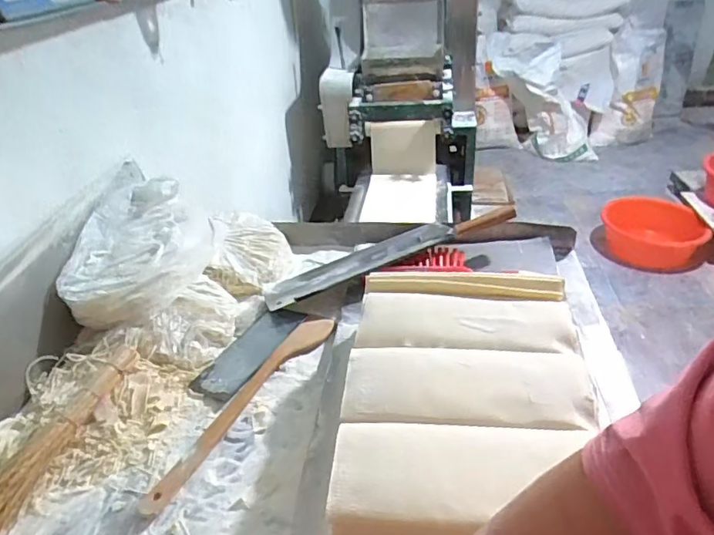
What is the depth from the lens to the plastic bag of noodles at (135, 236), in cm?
85.5
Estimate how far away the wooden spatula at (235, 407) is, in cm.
71.1
